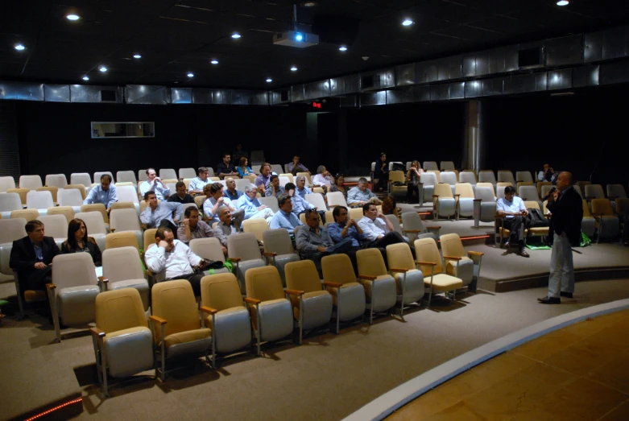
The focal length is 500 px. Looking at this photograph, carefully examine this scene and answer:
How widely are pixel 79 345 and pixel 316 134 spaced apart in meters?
12.5

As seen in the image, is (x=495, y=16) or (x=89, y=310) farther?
(x=495, y=16)

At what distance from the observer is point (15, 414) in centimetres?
297

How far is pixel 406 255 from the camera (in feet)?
19.2

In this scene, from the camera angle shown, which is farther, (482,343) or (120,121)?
(120,121)

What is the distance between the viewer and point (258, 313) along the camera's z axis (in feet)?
14.5

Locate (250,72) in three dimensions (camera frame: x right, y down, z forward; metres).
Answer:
(-1.51, -3.23, 11.70)

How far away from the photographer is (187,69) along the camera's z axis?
433 inches

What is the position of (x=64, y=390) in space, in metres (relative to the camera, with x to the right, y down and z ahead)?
(-1.66, 1.20, 3.31)

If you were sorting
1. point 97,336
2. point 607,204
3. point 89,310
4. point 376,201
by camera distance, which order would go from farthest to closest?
1. point 607,204
2. point 376,201
3. point 89,310
4. point 97,336

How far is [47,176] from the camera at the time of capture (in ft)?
34.7

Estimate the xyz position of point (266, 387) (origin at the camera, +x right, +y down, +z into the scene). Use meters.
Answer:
(-0.37, 1.37, 3.86)

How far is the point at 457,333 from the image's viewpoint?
16.4ft

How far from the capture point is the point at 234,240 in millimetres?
5789

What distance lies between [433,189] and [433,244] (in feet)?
15.6

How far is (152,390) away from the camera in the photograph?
12.5 ft

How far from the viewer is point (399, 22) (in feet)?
23.5

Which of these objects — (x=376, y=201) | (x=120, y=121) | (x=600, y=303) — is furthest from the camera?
(x=120, y=121)

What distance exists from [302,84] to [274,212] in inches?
271

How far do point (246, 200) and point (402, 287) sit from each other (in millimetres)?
3130

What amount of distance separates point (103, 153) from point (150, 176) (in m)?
5.49

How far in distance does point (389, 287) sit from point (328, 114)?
13354mm

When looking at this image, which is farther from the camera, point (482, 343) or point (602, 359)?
point (482, 343)
